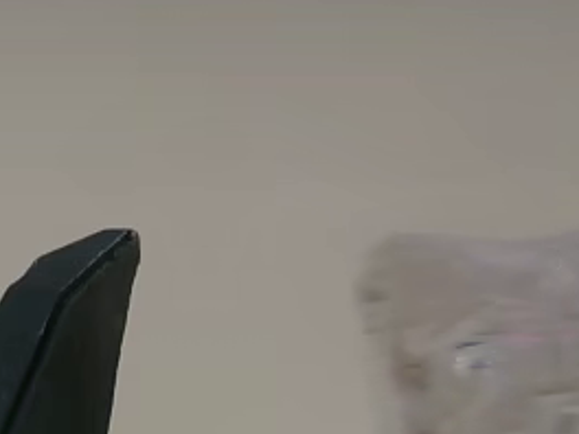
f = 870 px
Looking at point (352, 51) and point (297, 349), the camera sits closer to point (297, 349).
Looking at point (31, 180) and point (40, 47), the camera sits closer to point (31, 180).
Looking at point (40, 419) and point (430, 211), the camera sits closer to point (40, 419).
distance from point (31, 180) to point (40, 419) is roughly 17.5 inches
